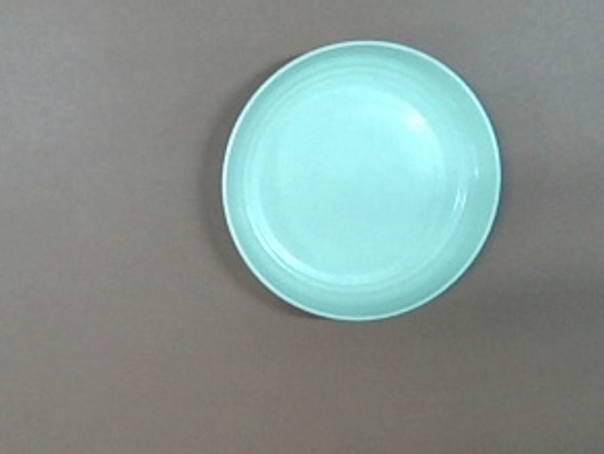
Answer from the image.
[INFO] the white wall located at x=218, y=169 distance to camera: not visible
[INFO] mint plate (x, y): x=361, y=182
